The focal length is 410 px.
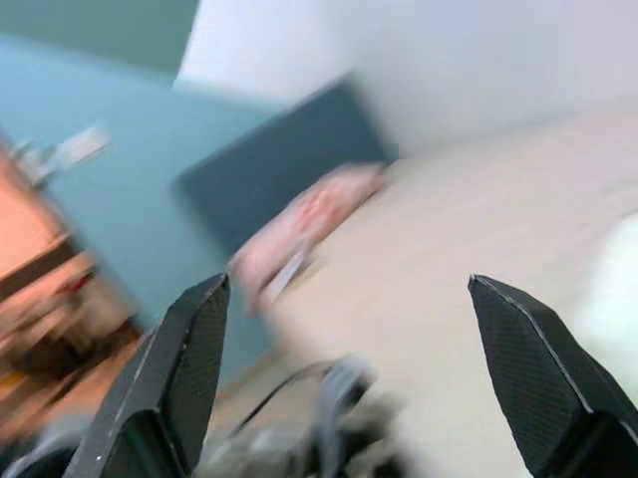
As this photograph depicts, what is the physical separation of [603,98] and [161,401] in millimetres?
1088

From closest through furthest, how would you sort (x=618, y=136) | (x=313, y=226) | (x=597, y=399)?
1. (x=597, y=399)
2. (x=618, y=136)
3. (x=313, y=226)

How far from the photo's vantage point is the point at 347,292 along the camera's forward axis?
825 mm

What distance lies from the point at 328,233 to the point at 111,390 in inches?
42.25

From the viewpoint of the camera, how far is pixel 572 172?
0.805 m

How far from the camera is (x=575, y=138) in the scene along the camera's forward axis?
0.864 m

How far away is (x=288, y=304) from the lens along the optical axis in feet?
2.925

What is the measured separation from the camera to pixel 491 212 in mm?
815

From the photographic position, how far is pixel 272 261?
1.063 m

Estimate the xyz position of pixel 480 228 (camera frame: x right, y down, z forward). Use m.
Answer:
(0.326, -0.010, 0.799)

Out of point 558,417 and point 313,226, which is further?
point 313,226

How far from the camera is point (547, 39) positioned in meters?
0.888

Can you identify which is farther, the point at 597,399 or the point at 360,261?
the point at 360,261

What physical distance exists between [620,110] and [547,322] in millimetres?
1025

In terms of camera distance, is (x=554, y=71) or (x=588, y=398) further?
(x=554, y=71)

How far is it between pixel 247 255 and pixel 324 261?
0.226 meters

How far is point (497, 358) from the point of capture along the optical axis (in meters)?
0.100

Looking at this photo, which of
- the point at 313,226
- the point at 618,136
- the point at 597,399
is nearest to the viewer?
the point at 597,399

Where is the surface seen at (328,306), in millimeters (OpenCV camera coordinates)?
(26, 146, 818)

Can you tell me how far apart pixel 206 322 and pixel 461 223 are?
80.9cm

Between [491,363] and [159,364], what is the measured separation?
80 millimetres

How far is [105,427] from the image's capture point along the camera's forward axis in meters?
0.064

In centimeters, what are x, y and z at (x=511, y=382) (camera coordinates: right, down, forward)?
(4.5, 3.4, 9.2)
